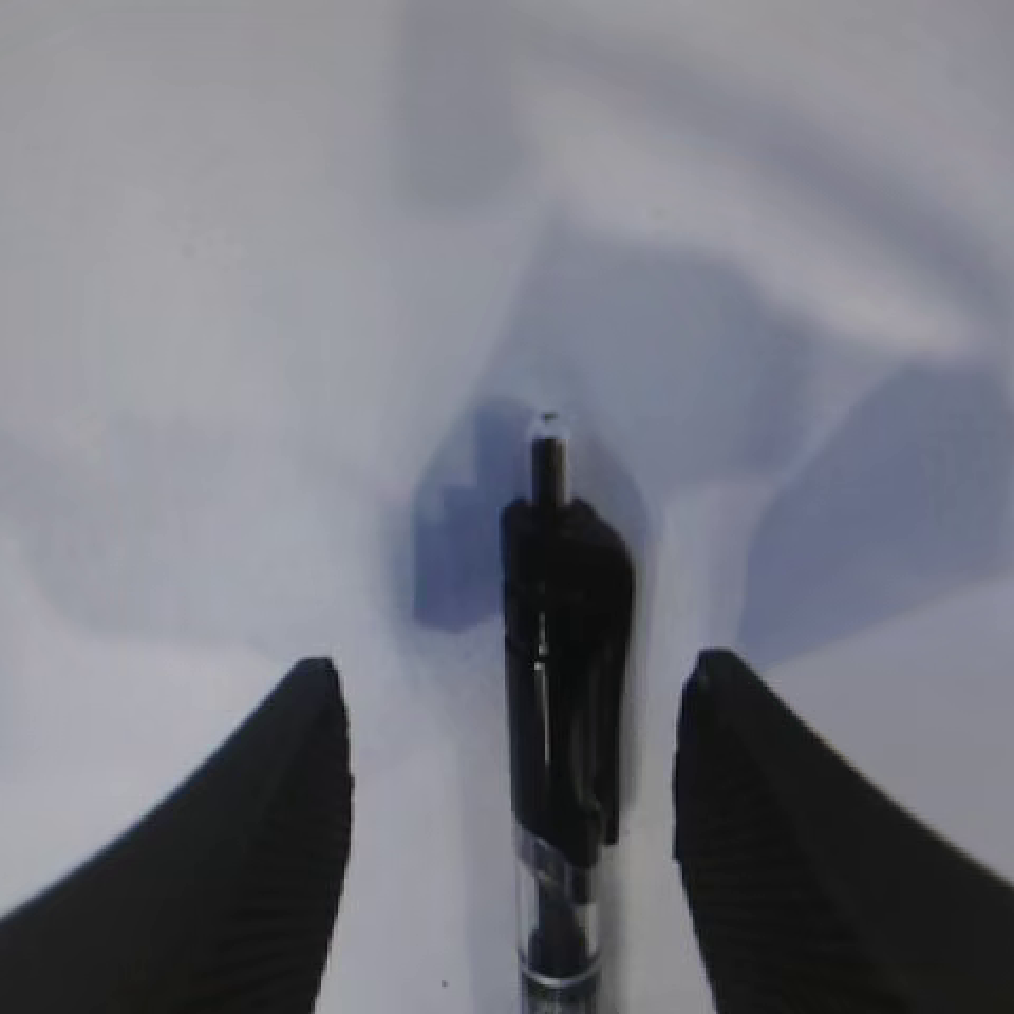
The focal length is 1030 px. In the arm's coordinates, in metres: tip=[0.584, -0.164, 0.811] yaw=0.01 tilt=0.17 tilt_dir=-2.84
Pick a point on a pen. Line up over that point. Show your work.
Pen: at (565, 560)
Going straight down, the gripper lands at: (510, 658)
Gap right in the image ~ 0.006 m
Gap up in the image ~ 0.013 m
Image right, in the arm's axes = (cos(yaw), sin(yaw)) = (cos(0.01), sin(0.01)) = (1.000, 0.010)
Image up, in the arm's axes = (-sin(yaw), cos(yaw)) = (-0.010, 1.000)
Move = gap right * image right + gap up * image up = 0.006 * (1.000, 0.010) + 0.013 * (-0.010, 1.000) = (0.006, 0.013) m
Goal = tip + move = (0.584, -0.164) + (0.006, 0.013) = (0.590, -0.151) m
Distance to move = sqrt(0.006**2 + 0.013**2) = 0.014 m
Lined up already (within 0.02 m)? 0.014 < 0.02, so yes
